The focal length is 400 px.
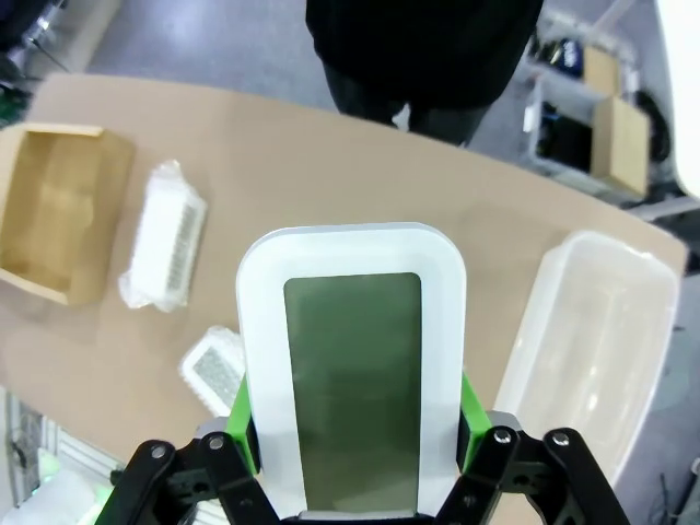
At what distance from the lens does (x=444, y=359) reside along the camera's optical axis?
0.109 meters

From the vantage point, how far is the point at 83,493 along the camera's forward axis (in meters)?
0.615

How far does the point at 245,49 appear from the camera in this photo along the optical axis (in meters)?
1.427

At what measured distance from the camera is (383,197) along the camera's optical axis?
0.515 m

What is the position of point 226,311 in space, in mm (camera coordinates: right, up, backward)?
(-167, -55, -519)

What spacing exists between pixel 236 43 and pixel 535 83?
1.216 meters

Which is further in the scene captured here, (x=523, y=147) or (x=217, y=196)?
(x=523, y=147)

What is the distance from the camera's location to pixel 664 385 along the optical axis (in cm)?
97.7

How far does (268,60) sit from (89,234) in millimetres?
1249

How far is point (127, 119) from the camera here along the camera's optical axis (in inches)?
20.56

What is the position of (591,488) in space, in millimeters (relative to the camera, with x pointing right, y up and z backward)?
(58, -52, -73)

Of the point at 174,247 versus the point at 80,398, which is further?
the point at 80,398

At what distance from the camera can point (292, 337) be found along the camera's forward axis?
0.354ft

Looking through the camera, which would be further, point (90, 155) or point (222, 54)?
point (222, 54)

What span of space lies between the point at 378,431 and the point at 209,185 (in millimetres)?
484

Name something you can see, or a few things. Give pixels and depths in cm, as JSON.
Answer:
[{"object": "bare clock", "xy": [352, 362], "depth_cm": 10.9}]

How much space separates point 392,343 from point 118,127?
1.997ft

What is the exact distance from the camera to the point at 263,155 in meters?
0.518
